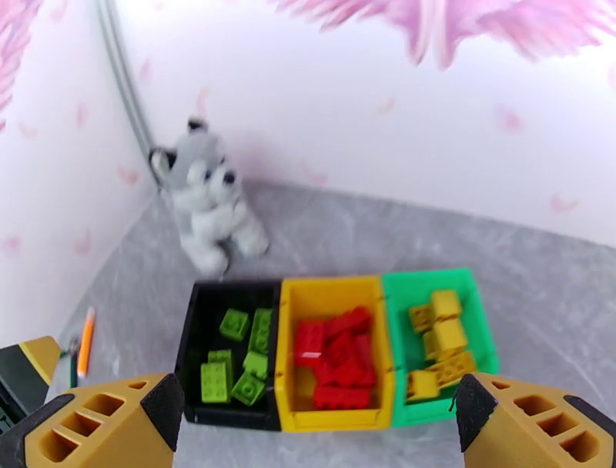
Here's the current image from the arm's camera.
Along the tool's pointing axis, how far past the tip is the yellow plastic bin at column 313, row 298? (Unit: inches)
around 10.6 inches
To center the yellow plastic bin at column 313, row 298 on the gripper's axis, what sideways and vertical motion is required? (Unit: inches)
left by 0.2 inches; down by 6.7 inches
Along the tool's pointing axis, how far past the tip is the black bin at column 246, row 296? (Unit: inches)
around 10.7 inches
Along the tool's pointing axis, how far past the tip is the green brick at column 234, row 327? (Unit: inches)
around 10.2 inches
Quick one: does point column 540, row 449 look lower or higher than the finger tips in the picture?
lower
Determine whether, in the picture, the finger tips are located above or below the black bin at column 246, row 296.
below
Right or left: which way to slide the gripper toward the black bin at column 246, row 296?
left
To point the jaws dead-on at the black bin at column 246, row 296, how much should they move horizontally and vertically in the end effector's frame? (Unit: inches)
left by 3.6 inches; down by 6.8 inches
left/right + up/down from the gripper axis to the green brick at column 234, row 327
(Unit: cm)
left by 11.2 centimeters; down by 21.7 centimeters
